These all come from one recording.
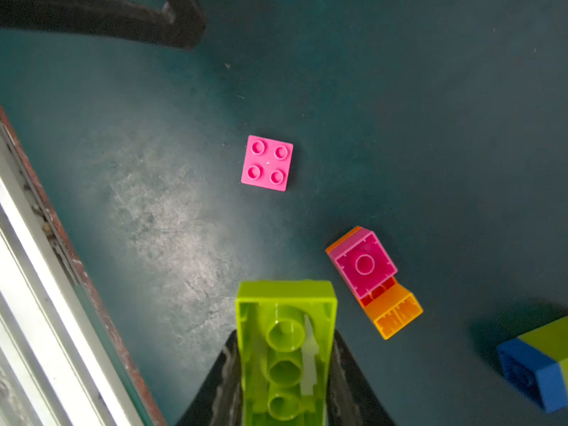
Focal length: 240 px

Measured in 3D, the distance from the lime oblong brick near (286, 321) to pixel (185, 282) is 138 millimeters.
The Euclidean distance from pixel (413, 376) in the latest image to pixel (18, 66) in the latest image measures 386 millimeters.
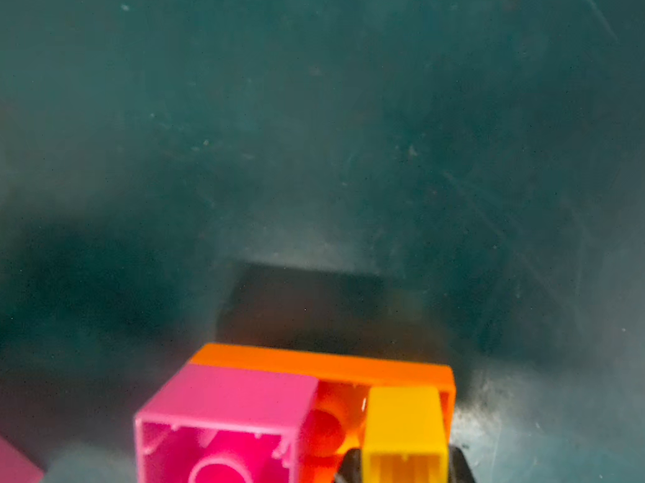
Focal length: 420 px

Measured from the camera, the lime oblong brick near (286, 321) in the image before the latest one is 79 millimeters away.
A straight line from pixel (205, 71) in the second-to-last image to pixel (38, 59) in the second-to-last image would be 124 millimeters long.
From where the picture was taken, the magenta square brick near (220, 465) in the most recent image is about 94 millimeters away.
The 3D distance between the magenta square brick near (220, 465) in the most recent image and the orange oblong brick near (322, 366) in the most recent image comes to 28 millimeters.
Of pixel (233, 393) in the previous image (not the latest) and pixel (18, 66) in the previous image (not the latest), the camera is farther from pixel (18, 66) in the previous image (not the latest).
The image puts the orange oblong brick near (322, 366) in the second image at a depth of 102 millimeters.
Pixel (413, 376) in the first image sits 206 millimeters from the camera.
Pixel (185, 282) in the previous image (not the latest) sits 191 millimeters from the camera.
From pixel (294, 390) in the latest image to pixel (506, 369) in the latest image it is 57 millimeters.
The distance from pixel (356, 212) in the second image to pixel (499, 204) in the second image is 36 millimeters.
